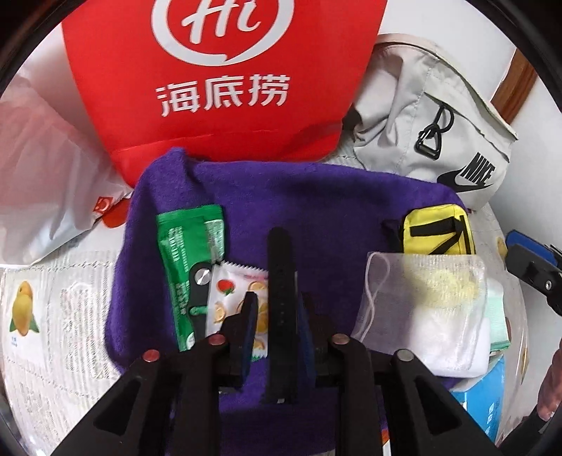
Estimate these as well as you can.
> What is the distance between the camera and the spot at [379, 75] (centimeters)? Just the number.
15.2
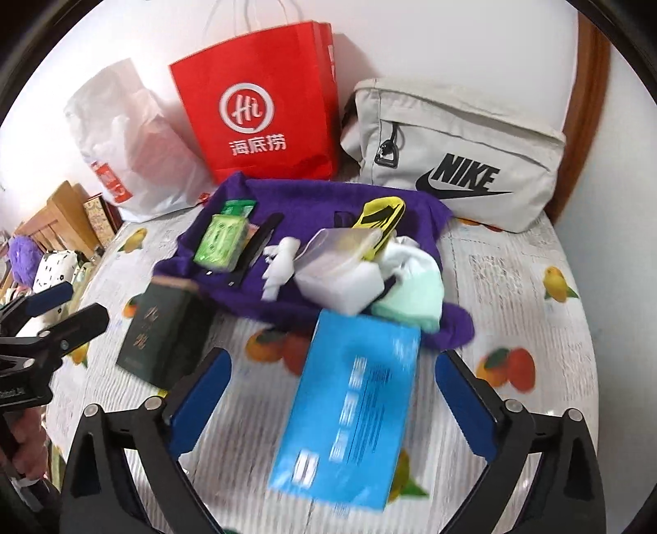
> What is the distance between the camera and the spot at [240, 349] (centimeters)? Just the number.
25.7
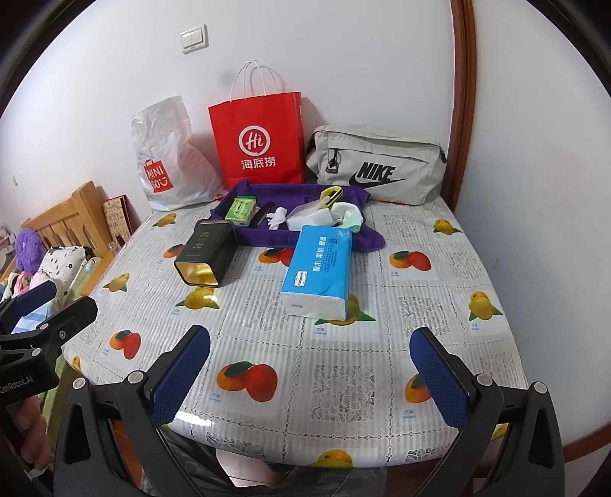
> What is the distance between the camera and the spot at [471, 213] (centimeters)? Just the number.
61.2
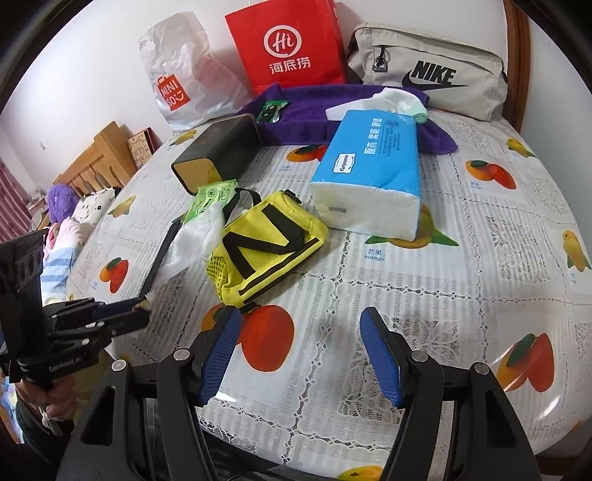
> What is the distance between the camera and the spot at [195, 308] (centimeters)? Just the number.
19.1
